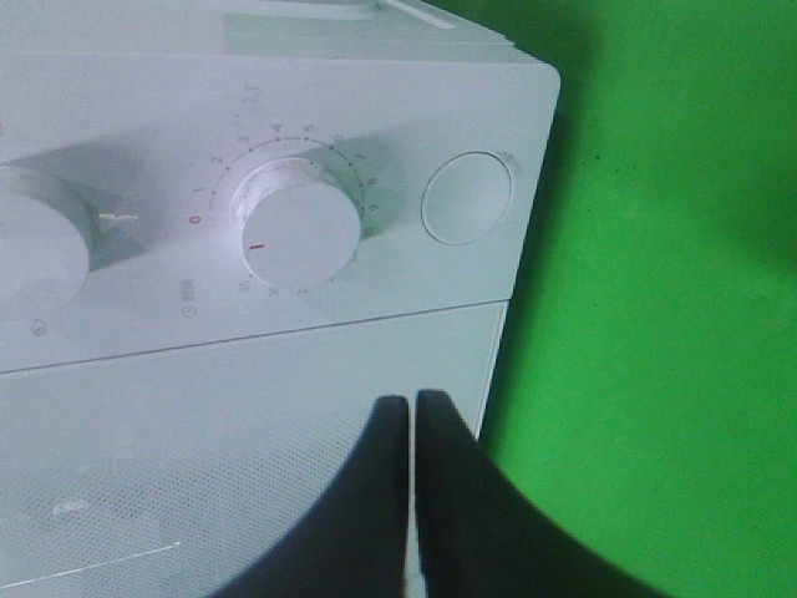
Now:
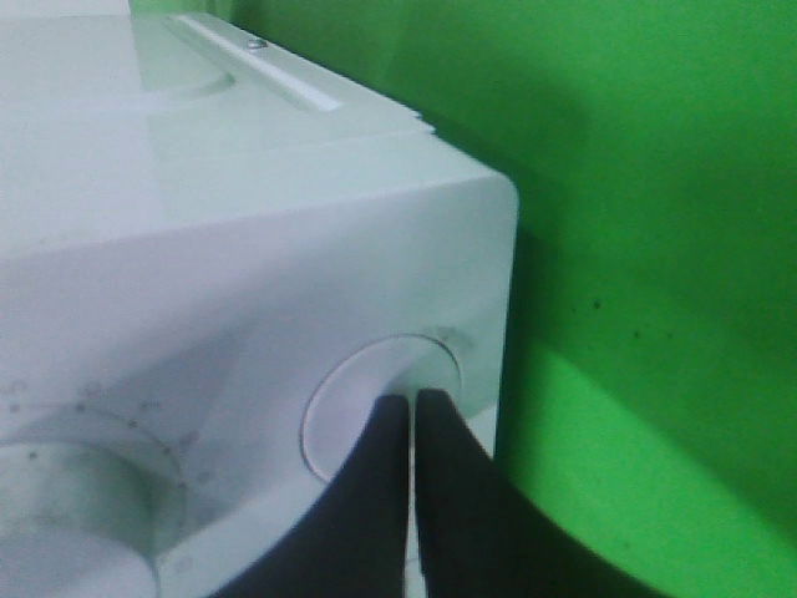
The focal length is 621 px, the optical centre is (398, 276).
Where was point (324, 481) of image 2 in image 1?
[431, 227]
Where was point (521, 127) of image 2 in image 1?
[566, 47]
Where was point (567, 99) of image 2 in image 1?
[595, 29]
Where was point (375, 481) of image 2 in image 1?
on the gripper
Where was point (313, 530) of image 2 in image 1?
on the gripper
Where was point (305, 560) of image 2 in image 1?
on the gripper
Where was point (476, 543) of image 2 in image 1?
on the gripper
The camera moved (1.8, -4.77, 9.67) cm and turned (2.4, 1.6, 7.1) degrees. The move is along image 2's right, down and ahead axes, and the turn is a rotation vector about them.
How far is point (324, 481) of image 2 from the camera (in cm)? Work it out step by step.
In image 1: (431, 227)
Lens distortion: small
Without the rotation = (431, 227) rotated by (-2.4, -1.6, -7.1) degrees = (409, 250)
Parallax in y = 250 − 481 = -231 px
Pixels from centre = 250 − 276 = -26 px
Depth = (focal length × move down − pixels from centre × move ahead) / parallax = (621 × (-4.77) − (-26) × 9.67) / (-231) = (-2962.17 − (-251.42)) / (-231) = -2710.75 / (-231) = 11.7 cm
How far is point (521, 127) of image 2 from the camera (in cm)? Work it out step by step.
In image 1: (566, 47)
Lens distortion: small
Without the rotation = (566, 47) rotated by (-2.4, -1.6, -7.1) degrees = (518, 60)
Parallax in y = 60 − 127 = -67 px
Pixels from centre = 60 − 276 = -216 px
Depth = (focal length × move down − pixels from centre × move ahead) / parallax = (621 × (-4.77) − (-216) × 9.67) / (-67) = (-2962.17 − (-2088.72)) / (-67) = -873.45 / (-67) = 13.0 cm
